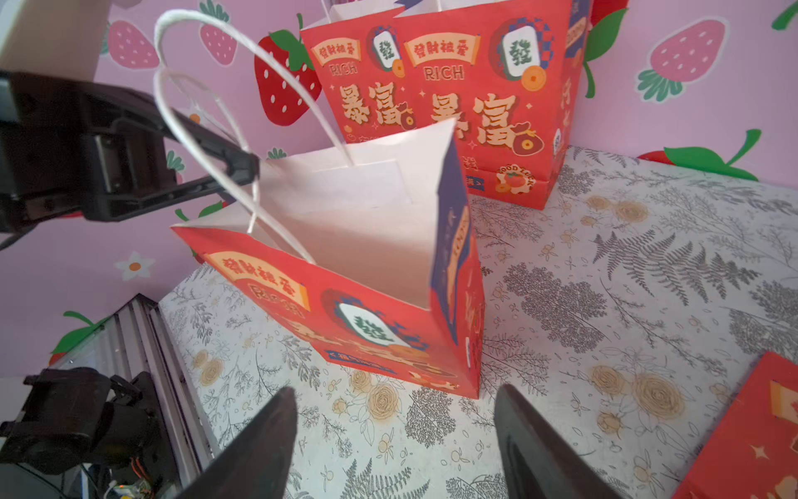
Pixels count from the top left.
the bag at (483,65) separation from fingertips:
370 millimeters
